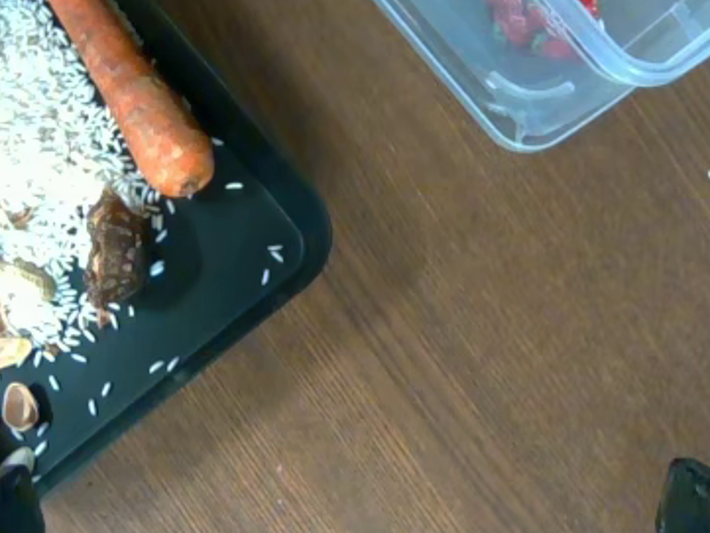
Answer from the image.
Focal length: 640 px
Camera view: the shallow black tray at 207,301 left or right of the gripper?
My answer: left.
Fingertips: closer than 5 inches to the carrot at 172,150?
no
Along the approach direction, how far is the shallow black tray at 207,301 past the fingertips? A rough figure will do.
Looks like 7 inches.
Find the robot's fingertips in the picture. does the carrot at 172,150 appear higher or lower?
In the picture, the carrot at 172,150 appears higher than the robot's fingertips.
